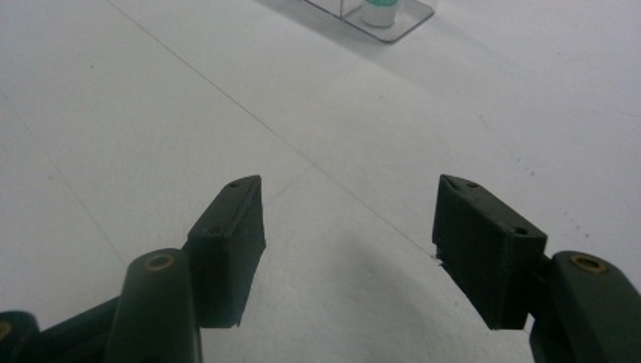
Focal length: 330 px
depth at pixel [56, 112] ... 19 centimetres
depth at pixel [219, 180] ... 16 centimetres
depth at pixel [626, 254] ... 14 centimetres
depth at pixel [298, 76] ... 20 centimetres
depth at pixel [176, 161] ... 17 centimetres
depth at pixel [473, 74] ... 20 centimetres
